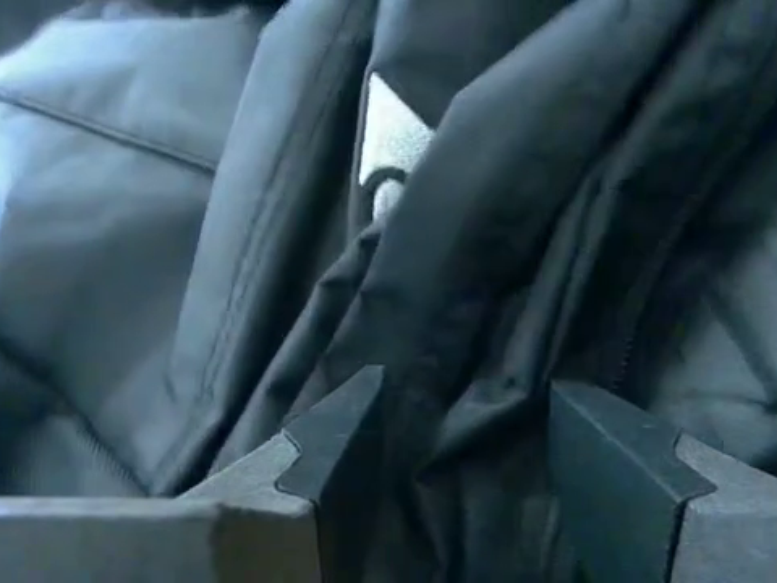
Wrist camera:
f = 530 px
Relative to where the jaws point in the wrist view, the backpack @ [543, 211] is 4 cm up.
